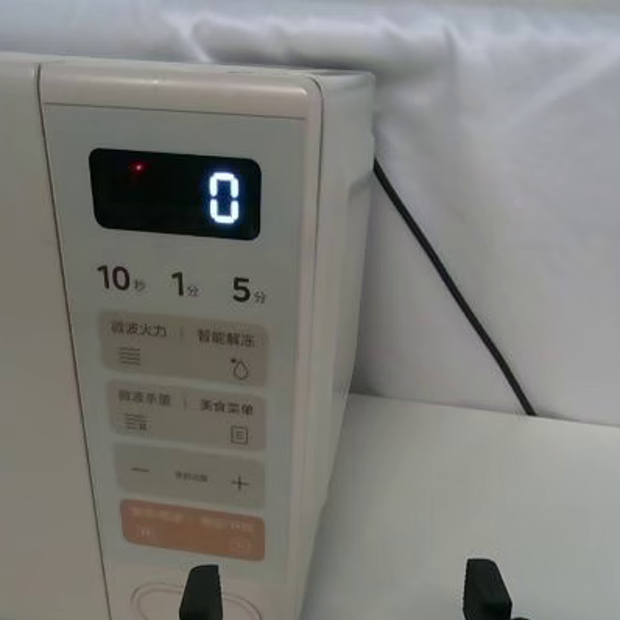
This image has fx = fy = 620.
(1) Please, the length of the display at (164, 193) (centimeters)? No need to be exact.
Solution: approx. 5 centimeters
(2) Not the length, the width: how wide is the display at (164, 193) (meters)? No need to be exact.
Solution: approx. 0.02 meters
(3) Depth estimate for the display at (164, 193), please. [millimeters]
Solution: approx. 184 millimeters
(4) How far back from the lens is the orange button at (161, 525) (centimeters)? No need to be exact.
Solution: approx. 24 centimeters
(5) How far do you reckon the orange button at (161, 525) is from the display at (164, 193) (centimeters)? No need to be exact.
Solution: approx. 13 centimeters
